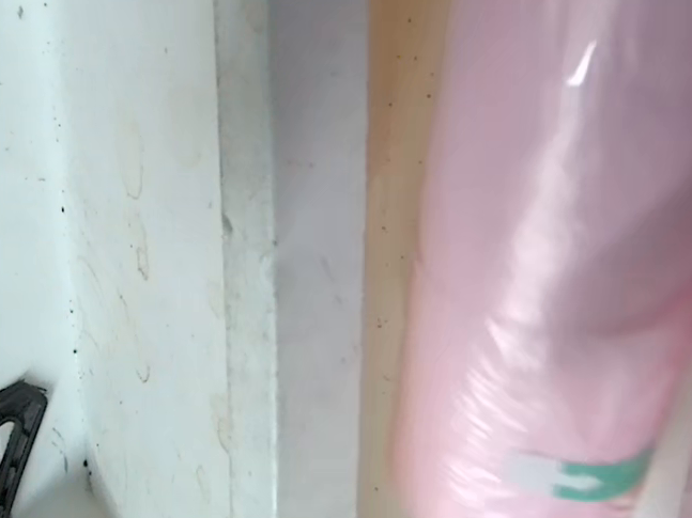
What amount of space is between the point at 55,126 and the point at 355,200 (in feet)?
0.604

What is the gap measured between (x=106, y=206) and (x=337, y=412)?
134 millimetres

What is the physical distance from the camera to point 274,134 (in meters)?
0.121

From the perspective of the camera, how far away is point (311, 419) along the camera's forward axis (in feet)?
0.471

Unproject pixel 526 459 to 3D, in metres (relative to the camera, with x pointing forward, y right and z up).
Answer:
(0.145, 0.032, -0.035)

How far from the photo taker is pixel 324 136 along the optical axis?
126mm

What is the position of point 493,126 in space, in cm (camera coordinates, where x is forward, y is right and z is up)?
(12.9, 2.4, 2.2)

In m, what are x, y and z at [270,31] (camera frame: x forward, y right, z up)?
(0.115, -0.013, 0.035)

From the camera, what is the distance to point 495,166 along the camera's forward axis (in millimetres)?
130

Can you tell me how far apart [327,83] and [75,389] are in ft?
0.785

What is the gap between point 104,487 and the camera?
30.5cm

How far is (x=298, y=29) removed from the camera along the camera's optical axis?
11.8 centimetres

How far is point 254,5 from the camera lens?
0.378ft

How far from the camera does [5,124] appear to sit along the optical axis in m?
0.264

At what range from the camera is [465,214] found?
0.450 ft
